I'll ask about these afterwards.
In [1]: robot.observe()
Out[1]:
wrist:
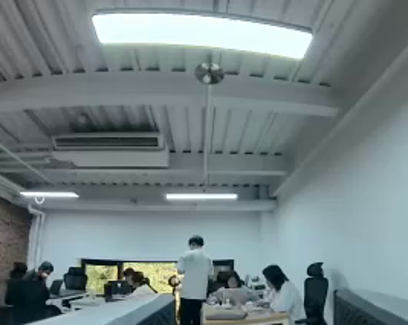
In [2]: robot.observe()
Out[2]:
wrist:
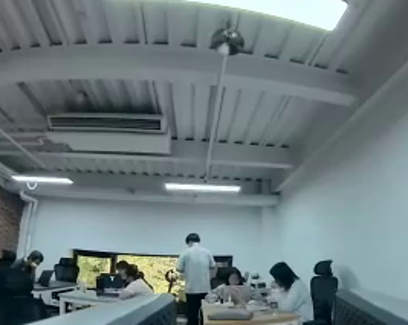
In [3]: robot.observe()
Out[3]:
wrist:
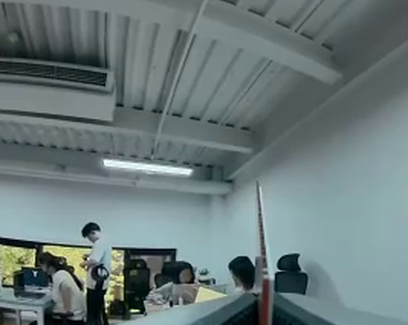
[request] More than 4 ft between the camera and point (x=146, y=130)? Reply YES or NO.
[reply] YES
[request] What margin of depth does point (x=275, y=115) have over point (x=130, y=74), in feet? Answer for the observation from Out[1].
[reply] 1.8 ft
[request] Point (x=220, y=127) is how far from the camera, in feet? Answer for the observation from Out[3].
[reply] 10.0 ft
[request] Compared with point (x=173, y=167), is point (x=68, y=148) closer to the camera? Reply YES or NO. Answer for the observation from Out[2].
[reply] YES
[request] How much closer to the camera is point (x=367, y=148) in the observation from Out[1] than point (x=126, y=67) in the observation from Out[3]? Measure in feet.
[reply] 1.5 ft
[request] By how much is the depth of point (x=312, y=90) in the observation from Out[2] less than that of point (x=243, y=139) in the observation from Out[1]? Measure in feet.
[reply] 4.4 ft
